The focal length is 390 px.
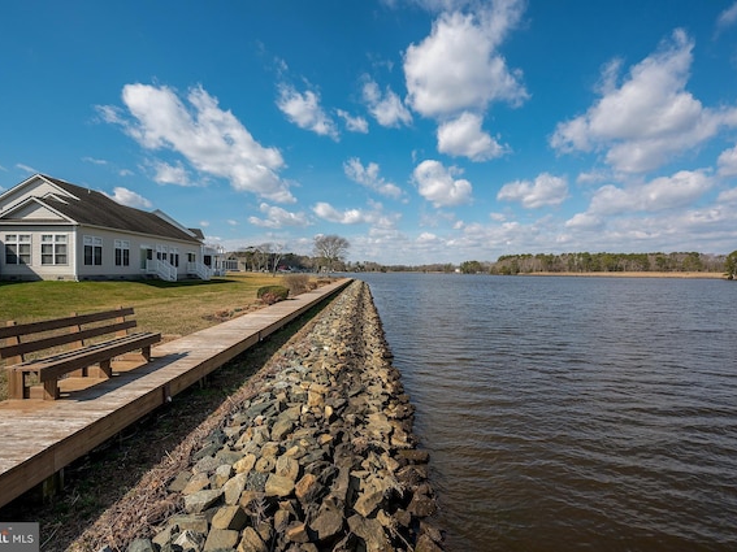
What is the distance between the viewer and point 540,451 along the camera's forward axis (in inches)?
228

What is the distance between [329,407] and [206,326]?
664 cm

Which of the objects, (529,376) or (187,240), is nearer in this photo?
(529,376)

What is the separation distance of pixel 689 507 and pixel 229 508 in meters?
5.27

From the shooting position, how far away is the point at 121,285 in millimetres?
20752

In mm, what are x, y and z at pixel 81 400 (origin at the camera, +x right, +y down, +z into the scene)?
(-3247, 1416, 4316)

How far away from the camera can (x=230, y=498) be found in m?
3.35

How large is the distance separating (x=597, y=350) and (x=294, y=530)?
12.9 meters

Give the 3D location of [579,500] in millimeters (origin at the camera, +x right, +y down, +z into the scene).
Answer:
(2526, 2708, 4644)

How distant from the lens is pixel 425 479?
15.8 ft

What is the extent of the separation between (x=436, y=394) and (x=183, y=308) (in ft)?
36.5

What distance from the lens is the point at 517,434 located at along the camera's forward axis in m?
6.37

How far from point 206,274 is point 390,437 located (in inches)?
1219

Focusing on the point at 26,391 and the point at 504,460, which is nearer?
the point at 26,391

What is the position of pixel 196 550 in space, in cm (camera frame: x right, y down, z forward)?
(-126, 201, 280)

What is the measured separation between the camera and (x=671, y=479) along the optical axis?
521 cm

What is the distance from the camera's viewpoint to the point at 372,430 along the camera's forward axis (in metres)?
5.70

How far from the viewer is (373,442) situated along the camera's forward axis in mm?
5220

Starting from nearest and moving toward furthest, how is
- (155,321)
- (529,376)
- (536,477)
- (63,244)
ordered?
(536,477), (529,376), (155,321), (63,244)

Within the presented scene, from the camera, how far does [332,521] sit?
130 inches

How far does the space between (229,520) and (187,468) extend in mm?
1231

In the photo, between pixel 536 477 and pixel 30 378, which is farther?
pixel 30 378

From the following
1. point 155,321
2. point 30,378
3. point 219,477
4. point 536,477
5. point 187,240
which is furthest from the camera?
point 187,240
